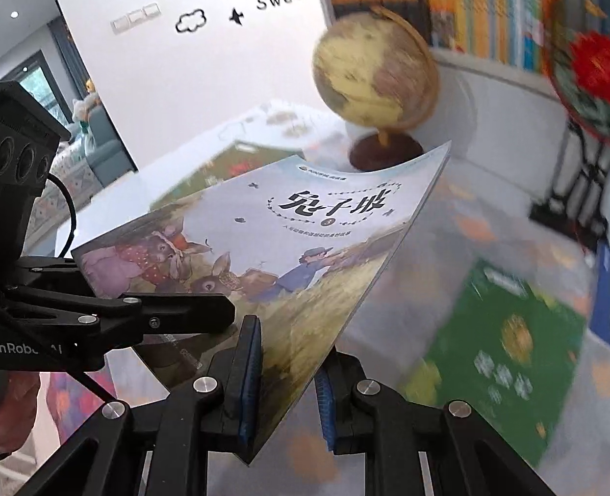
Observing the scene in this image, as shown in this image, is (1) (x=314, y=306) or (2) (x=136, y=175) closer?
(1) (x=314, y=306)

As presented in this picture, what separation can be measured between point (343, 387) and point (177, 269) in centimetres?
12.0

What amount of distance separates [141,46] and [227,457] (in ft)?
5.404

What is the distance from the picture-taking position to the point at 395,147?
1.637 ft

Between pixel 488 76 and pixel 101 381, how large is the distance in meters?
0.698

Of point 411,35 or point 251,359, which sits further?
point 411,35

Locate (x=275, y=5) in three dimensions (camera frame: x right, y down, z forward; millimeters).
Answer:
(-139, -1428, 1361)

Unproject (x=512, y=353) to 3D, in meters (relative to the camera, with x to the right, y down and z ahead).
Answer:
(0.209, 0.103, 0.237)

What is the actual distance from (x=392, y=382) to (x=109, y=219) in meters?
0.646

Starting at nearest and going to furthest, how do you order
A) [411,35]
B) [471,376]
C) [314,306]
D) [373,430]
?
[373,430], [314,306], [471,376], [411,35]

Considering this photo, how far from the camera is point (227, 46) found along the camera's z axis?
136.6 centimetres

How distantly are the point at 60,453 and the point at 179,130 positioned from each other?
5.622 ft

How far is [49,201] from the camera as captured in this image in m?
1.277

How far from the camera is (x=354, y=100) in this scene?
0.381m

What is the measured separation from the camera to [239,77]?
1510 millimetres

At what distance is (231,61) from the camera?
143.0cm

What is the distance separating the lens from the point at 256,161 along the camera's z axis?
19.12 inches

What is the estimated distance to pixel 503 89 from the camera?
33.7 centimetres

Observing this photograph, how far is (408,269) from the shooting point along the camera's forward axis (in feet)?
1.116

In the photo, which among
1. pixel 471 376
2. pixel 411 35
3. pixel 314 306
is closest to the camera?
pixel 314 306

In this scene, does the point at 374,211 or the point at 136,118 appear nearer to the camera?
the point at 374,211

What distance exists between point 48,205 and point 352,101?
178.9 cm
